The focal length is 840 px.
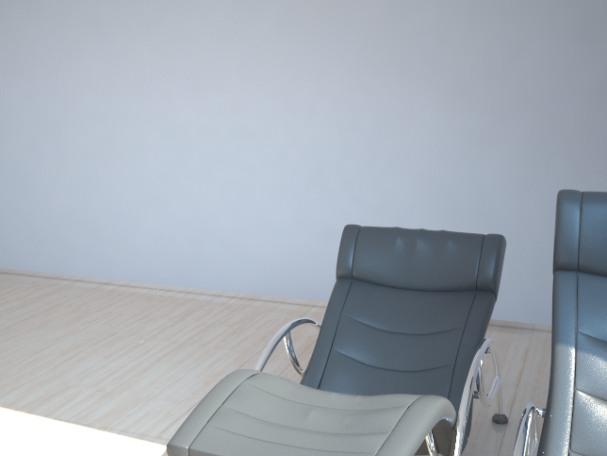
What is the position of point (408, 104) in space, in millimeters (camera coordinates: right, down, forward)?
(683, -806, 5521)

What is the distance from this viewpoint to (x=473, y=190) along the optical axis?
5.48 meters

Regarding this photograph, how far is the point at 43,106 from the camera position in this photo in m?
6.46

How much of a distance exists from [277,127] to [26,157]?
218 centimetres

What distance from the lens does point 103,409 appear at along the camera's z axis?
417 cm

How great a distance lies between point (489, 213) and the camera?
5.48m

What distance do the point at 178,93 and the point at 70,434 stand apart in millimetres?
2927

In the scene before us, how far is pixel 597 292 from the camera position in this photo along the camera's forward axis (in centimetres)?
296

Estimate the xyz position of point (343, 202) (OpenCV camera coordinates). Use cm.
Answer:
(27, -18, 579)

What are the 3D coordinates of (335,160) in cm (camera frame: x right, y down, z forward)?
(21, -46, 575)

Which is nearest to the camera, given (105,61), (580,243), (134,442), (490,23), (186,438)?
(186,438)

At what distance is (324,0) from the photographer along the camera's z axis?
5.58 metres

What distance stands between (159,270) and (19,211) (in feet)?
4.43

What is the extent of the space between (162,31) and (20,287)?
2279 millimetres

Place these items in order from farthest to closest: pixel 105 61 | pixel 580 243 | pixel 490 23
pixel 105 61
pixel 490 23
pixel 580 243

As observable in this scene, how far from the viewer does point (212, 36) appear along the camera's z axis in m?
5.88

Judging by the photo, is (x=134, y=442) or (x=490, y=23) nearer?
(x=134, y=442)

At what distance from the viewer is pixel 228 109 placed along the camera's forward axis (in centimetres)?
595

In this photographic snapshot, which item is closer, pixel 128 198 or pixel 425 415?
pixel 425 415

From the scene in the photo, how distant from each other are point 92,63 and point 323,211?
2.10m

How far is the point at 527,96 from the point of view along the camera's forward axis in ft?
17.3

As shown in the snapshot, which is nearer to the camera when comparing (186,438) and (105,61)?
(186,438)

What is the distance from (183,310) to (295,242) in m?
0.93
